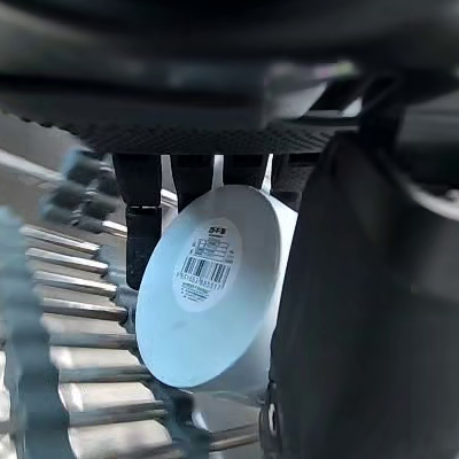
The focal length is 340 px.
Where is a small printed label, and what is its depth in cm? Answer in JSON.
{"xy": [209, 262], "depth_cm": 10.6}
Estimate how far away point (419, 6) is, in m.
0.04
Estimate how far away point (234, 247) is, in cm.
10.0
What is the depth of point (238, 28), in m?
0.04
